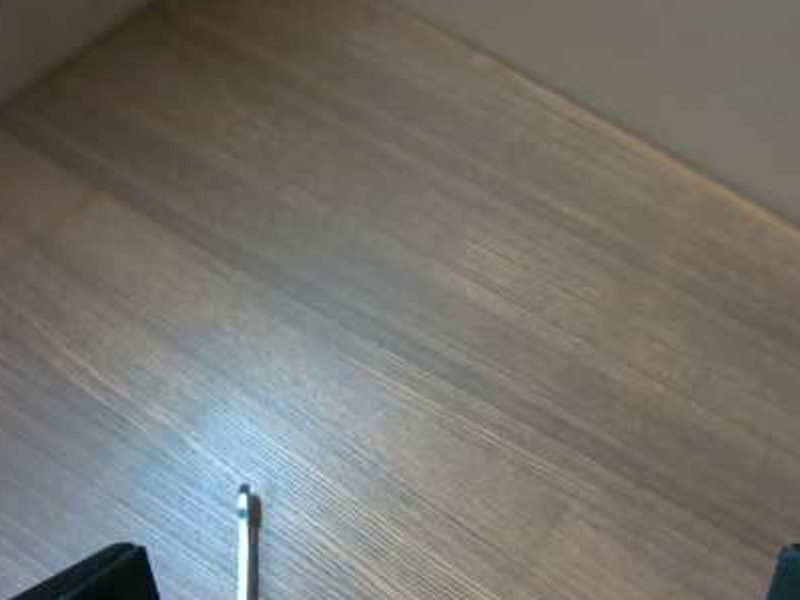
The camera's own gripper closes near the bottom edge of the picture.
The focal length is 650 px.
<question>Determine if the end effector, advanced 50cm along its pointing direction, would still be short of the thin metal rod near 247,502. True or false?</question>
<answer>False</answer>
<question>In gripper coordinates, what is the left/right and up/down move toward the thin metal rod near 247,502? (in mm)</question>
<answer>Go 120mm left and 158mm down.</answer>
